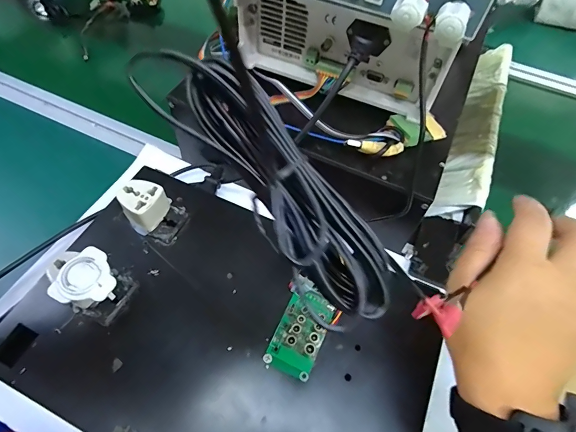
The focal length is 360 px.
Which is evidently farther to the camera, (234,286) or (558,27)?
(558,27)

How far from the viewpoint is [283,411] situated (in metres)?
0.281

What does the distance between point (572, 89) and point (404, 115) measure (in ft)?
1.312

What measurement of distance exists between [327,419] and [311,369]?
0.122 feet

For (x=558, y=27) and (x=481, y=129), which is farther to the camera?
(x=558, y=27)

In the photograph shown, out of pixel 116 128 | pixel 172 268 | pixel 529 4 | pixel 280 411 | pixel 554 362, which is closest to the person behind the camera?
pixel 554 362

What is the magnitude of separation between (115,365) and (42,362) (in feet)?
0.196

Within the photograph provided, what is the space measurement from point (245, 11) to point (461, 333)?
1.146 feet

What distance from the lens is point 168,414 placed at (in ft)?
0.913

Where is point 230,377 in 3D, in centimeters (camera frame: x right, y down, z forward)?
(-4.6, 13.0, 29.4)

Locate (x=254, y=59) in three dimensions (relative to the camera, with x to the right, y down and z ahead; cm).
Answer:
(-3.8, -17.3, 40.3)

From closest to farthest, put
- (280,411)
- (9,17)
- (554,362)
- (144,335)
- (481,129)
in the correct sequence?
1. (554,362)
2. (280,411)
3. (144,335)
4. (481,129)
5. (9,17)

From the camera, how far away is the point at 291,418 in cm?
27.9

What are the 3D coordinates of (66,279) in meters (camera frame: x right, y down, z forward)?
(-0.175, 0.050, 0.287)

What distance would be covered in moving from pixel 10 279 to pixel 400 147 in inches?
16.64

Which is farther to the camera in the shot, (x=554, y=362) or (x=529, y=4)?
(x=529, y=4)

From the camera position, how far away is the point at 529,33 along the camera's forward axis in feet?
2.373

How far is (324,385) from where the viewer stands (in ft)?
0.962

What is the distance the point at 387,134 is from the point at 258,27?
0.586 ft

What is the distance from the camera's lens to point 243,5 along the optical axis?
36.0cm

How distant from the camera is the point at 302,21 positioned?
1.185ft

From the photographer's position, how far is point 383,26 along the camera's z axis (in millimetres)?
326

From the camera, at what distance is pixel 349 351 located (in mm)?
309
